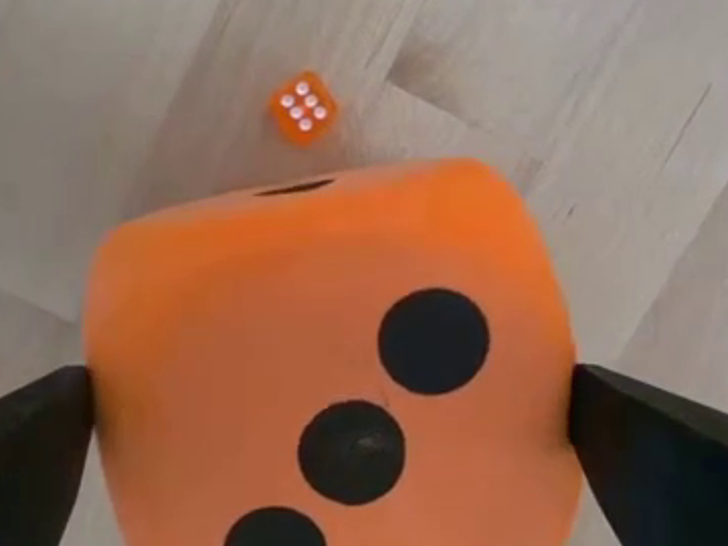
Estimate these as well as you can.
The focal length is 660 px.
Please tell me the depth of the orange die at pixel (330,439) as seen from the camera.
4 inches
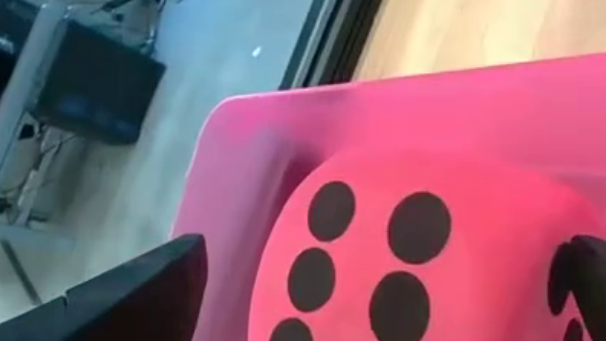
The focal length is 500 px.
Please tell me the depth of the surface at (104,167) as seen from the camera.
108 inches
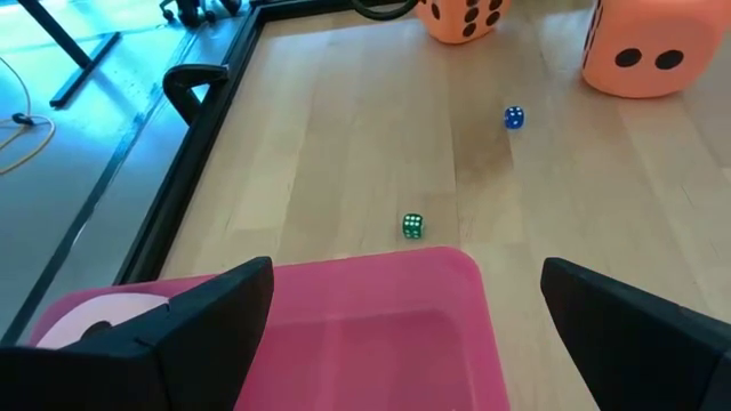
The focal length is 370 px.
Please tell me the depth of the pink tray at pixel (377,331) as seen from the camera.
10 inches
